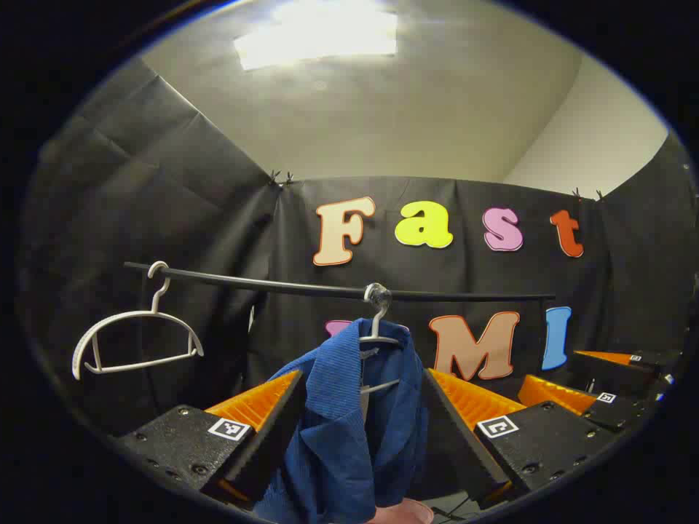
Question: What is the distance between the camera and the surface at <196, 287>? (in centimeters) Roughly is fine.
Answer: Approx. 62 cm.

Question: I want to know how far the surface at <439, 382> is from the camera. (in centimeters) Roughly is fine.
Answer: Approx. 11 cm.

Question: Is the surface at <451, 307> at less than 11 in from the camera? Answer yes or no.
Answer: No.

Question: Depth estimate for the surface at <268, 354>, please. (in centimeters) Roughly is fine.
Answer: Approx. 81 cm.

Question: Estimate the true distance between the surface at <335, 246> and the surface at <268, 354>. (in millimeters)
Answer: Approx. 553 mm.

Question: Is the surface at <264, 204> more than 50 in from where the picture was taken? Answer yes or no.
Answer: No.

